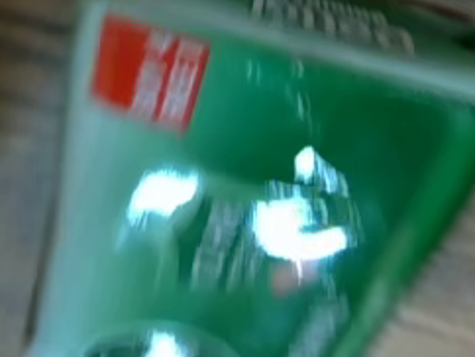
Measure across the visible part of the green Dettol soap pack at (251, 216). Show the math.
Physical size ~ 4.9 cm
Edge pixels: (60, 186), (436, 246)
Size in pixels = sqrt((436 - 60)**2 + (246 - 186)**2) = 381 px
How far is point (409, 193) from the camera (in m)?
0.077
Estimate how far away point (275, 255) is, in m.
0.082
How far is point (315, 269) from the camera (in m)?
0.083
